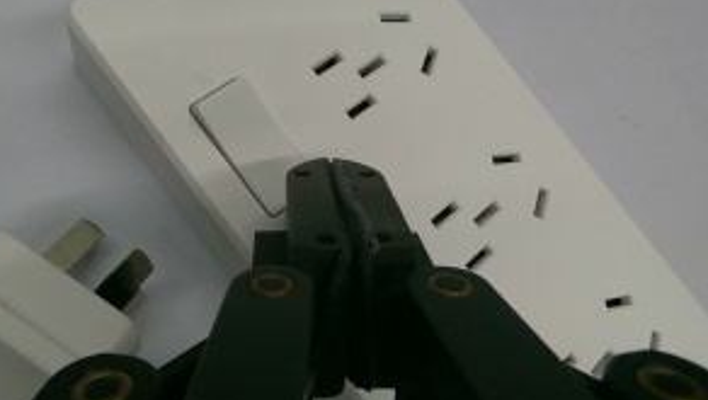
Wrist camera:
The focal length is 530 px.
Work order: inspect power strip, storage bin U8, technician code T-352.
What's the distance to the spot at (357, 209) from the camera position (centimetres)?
8.5 cm
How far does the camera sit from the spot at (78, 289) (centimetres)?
8.7 cm
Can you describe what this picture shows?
A dark gripper is held over a white power strip with a rocker switch and several socket slots, and a white plug with metal prongs lies to the left on a pale surface.
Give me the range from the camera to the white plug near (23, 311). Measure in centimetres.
7.9 cm
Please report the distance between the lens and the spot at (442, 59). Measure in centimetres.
13.3 cm
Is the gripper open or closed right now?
The gripper is closed, with its two jaws pressed together.
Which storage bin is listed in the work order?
The work order lists storage bin U8.
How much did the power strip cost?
I can't tell from the photo what the power strip cost.
